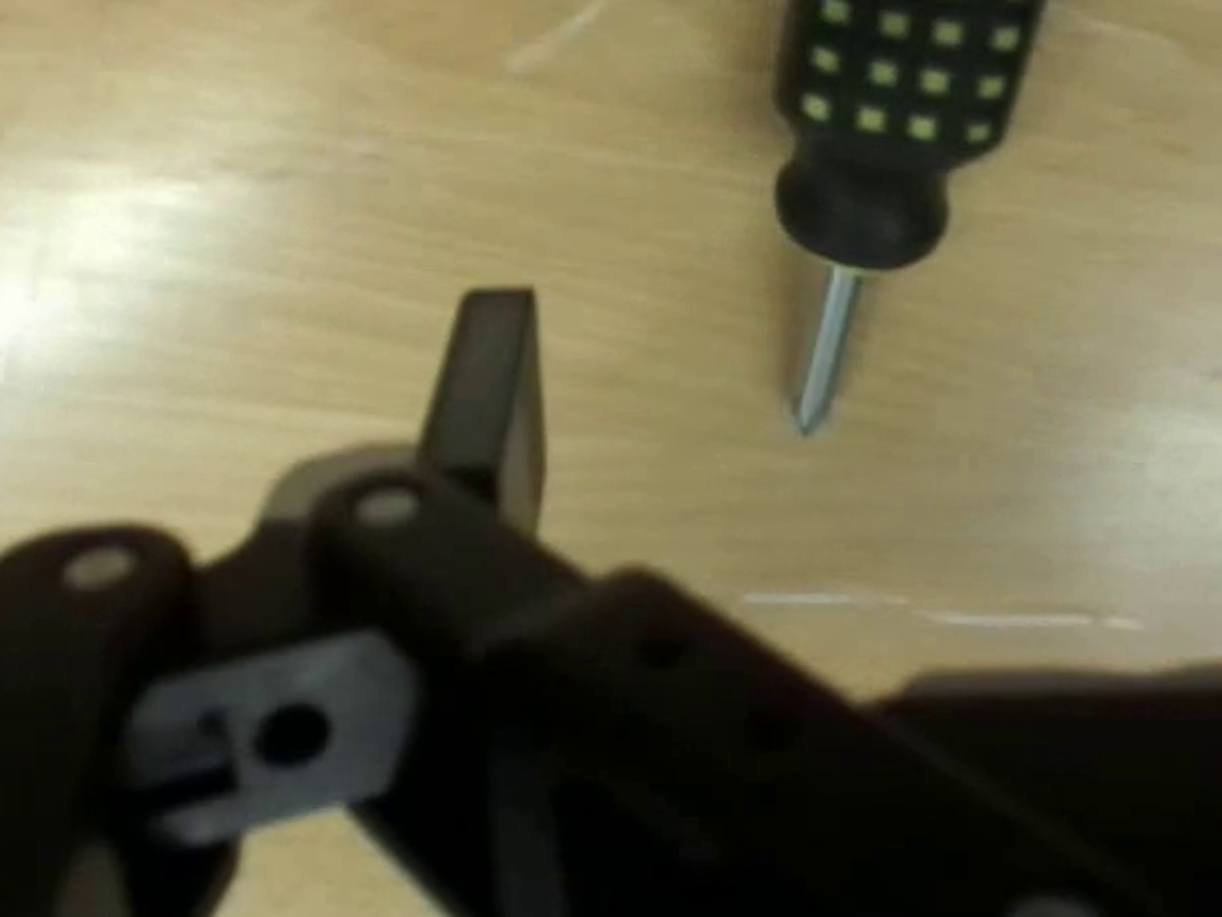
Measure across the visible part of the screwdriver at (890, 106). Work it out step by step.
Actual size ≈ 2.9 cm
Endpoints: (775, 87), (1006, 127)
Apparent size = sqrt((1006 - 775)^2 + (127 - 87)^2) = 234 px
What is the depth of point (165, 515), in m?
0.256
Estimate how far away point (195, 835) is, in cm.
10.5
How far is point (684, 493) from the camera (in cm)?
24.8
